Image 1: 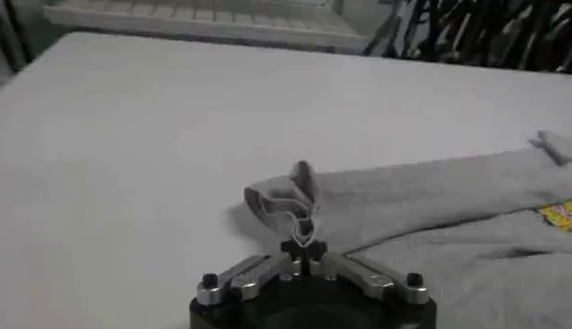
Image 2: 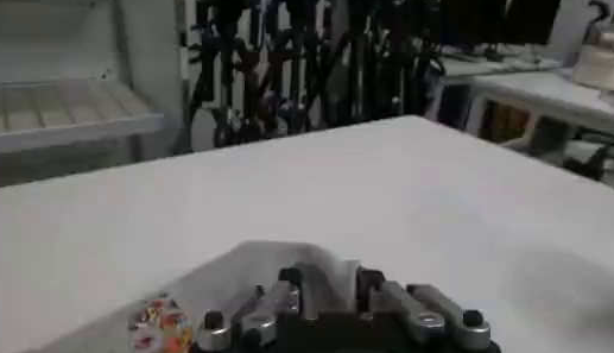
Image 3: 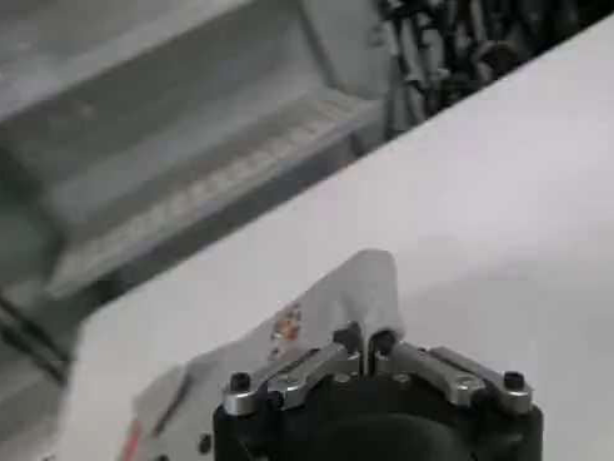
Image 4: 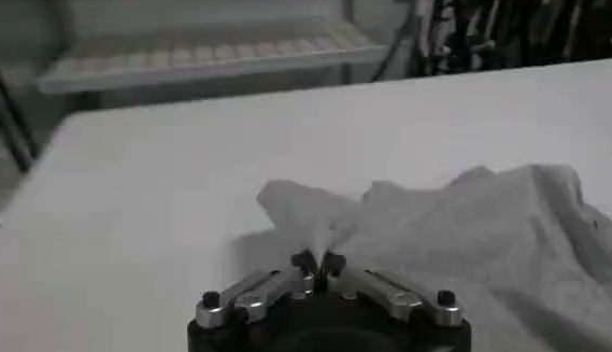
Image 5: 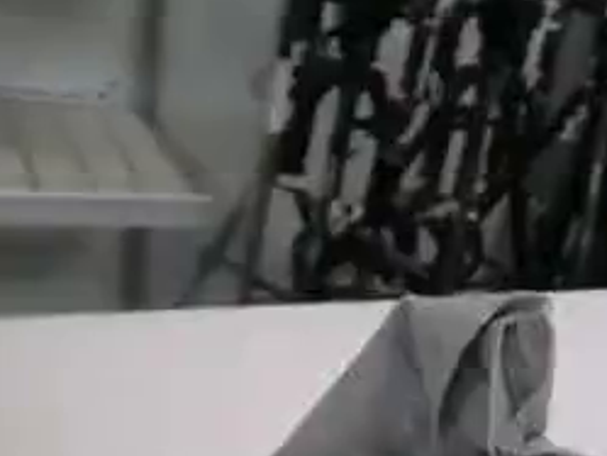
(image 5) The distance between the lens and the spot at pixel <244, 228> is 95 centimeters.
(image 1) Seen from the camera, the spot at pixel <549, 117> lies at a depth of 48 centimeters.
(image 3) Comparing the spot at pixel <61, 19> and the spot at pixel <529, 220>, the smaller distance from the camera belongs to the spot at pixel <529, 220>.
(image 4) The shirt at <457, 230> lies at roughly 27 centimeters from the camera.
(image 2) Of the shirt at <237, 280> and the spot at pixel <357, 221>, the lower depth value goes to the shirt at <237, 280>.
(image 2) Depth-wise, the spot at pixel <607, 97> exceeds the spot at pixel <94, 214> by 94 centimeters.
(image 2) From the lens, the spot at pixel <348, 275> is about 38 centimeters away.
